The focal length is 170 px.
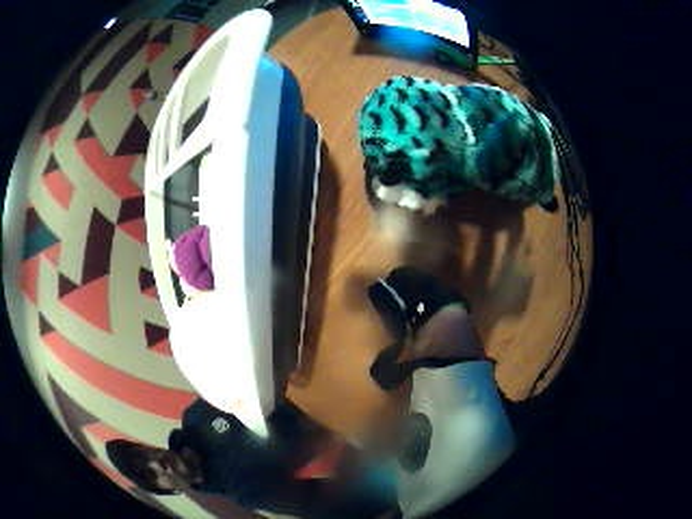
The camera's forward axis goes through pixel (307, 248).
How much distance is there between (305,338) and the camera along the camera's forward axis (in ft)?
0.707

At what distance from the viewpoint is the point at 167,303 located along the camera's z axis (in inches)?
10.19

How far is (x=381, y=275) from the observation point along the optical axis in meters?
0.145
